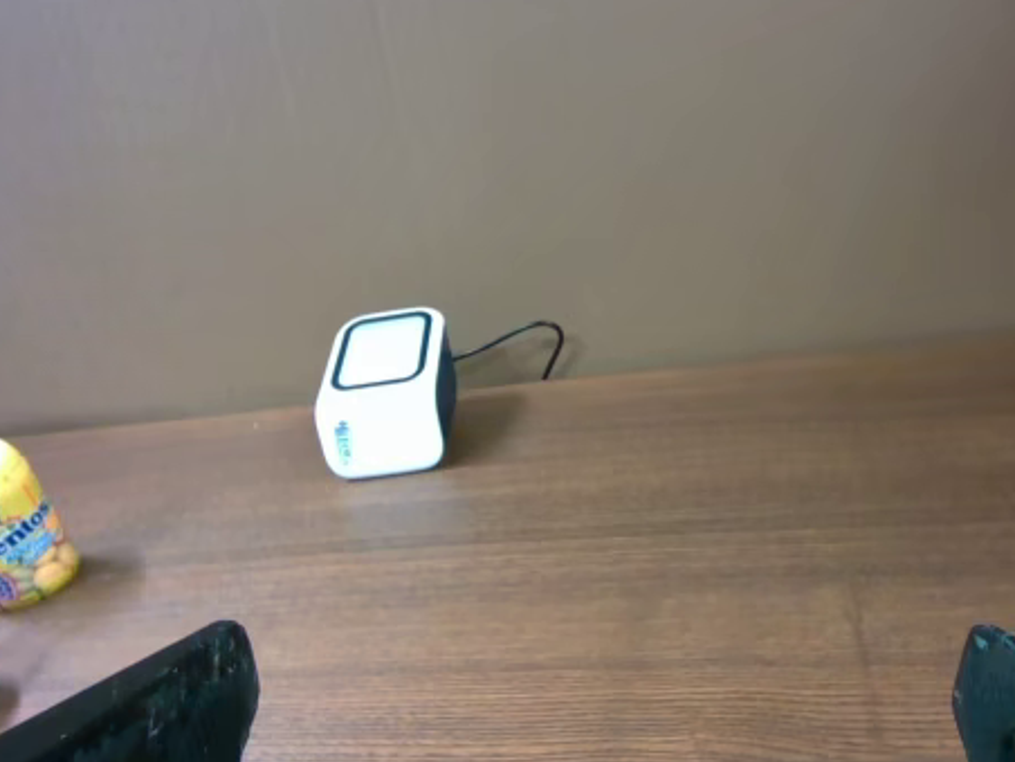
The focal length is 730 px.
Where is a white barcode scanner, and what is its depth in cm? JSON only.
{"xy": [391, 385], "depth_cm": 52.0}
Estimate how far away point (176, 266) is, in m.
0.649
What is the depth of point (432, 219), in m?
0.610
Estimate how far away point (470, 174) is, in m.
0.590
